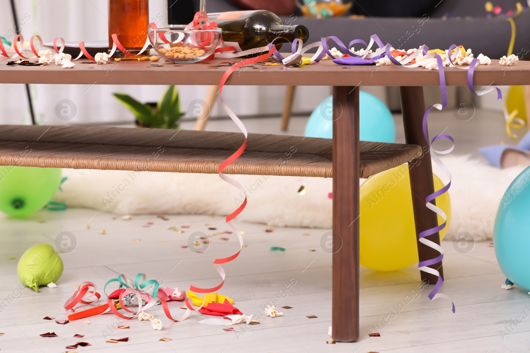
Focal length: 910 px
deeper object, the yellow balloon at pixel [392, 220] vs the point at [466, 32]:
The point at [466, 32].
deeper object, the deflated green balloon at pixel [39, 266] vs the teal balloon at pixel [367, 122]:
The teal balloon.
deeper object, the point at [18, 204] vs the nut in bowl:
The point at [18, 204].
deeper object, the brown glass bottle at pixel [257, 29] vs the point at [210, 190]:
The point at [210, 190].
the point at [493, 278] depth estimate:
2.0 metres.
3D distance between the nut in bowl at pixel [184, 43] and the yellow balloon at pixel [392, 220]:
0.6 metres.
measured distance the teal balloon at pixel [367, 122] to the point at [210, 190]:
0.6 metres.
